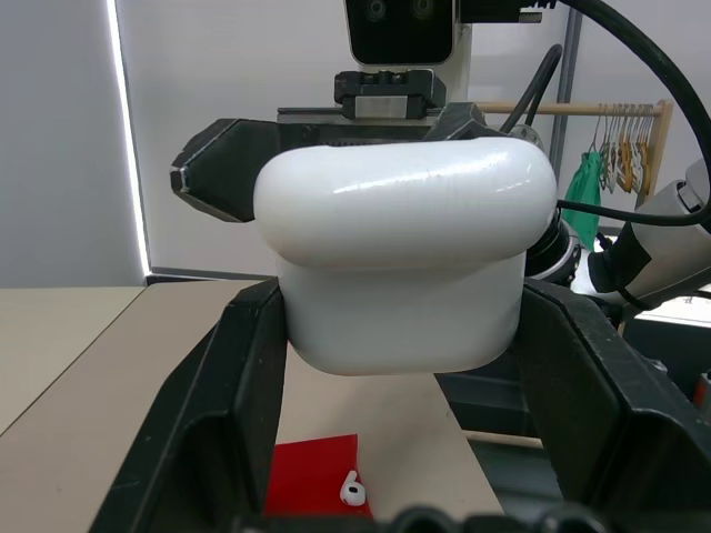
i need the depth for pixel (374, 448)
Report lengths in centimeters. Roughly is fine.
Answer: About 35 centimeters
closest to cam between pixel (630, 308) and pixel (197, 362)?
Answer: Pixel (197, 362)
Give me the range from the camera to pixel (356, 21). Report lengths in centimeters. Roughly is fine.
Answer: About 16 centimeters
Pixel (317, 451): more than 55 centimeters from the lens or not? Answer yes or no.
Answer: No
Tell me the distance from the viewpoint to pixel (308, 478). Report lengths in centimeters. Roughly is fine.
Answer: About 31 centimeters
